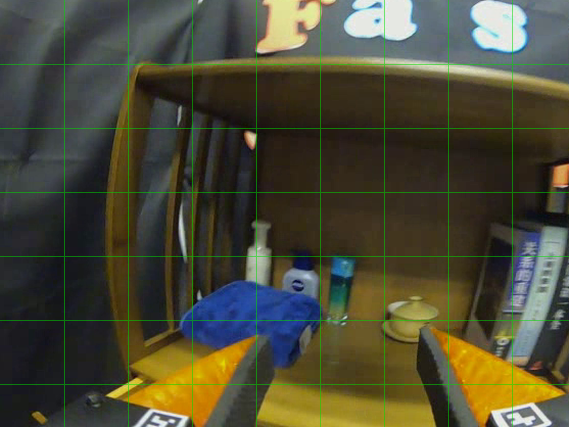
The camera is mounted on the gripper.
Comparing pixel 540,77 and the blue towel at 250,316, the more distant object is pixel 540,77.
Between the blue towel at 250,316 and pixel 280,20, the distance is 1151 mm.
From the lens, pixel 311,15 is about 1015 mm away.
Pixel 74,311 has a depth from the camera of 799 mm.
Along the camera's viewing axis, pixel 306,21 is 1022 mm out.
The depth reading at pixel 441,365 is 100 mm.
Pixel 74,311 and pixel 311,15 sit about 1357 mm from each other.
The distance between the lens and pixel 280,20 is 1059 mm.
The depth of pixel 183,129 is 437 mm.
